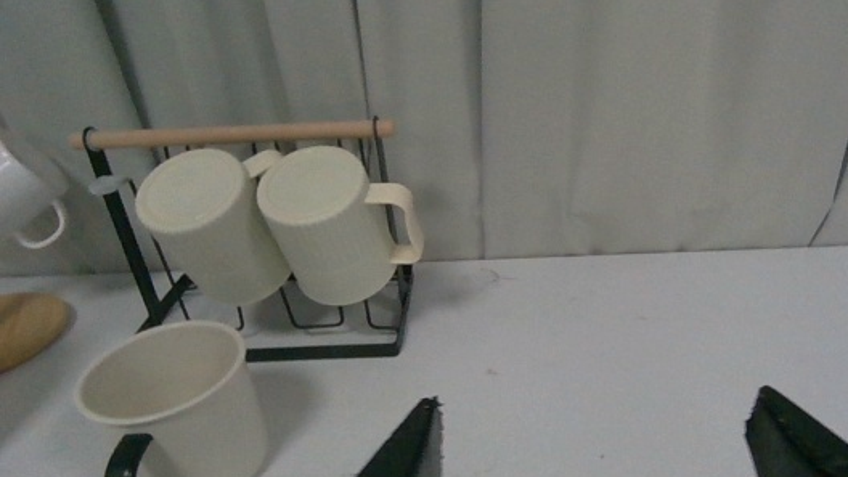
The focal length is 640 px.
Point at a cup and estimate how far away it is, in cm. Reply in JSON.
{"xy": [198, 407], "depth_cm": 35.5}
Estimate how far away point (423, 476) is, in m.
0.085
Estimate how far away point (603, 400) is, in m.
0.478
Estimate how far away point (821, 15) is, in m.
0.510
